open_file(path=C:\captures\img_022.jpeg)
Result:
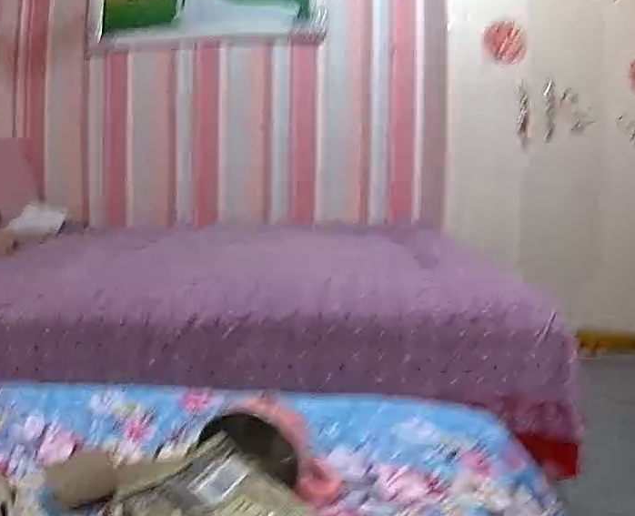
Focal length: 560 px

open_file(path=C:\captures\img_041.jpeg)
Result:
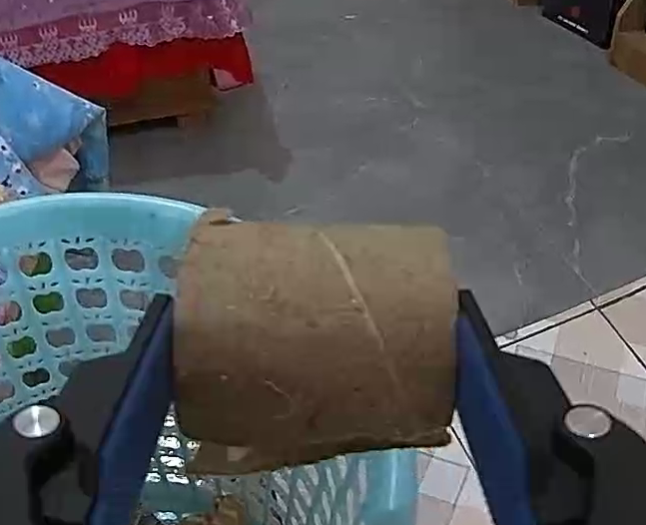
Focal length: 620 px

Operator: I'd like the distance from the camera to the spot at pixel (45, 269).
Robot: 0.9 ft
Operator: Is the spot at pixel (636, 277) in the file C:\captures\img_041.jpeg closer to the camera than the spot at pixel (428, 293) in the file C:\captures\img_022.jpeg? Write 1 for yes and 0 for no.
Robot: 1
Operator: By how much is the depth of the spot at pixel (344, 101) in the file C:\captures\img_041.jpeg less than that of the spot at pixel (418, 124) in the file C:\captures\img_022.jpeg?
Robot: 5.4 ft
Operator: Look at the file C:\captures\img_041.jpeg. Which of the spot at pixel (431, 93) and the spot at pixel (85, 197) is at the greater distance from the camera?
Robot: The spot at pixel (431, 93)
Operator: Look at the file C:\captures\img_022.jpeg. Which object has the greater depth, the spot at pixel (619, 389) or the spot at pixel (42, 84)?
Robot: The spot at pixel (42, 84)
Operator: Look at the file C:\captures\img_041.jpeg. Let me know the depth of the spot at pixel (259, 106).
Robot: 4.3 ft
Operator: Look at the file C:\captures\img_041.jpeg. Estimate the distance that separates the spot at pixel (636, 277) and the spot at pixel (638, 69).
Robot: 2.6 ft
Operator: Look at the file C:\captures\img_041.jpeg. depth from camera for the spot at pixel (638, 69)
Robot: 4.6 ft
